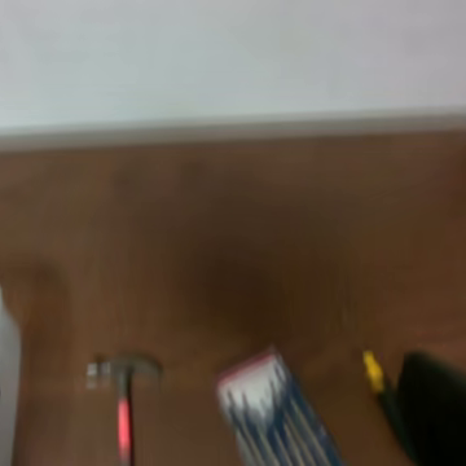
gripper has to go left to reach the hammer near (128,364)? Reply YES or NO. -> YES
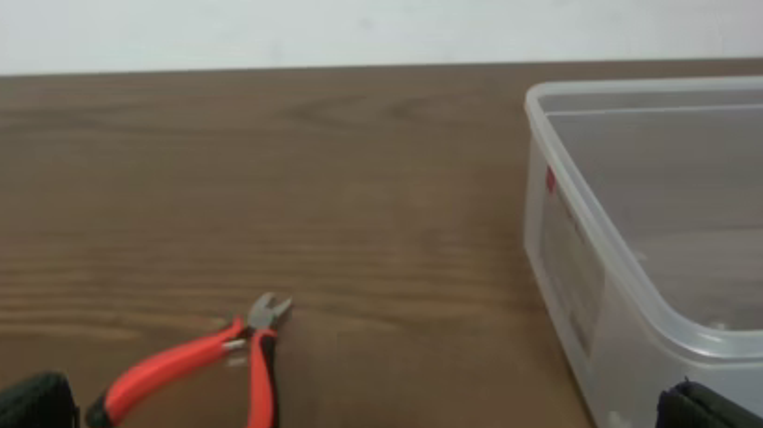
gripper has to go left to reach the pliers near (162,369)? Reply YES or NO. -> YES
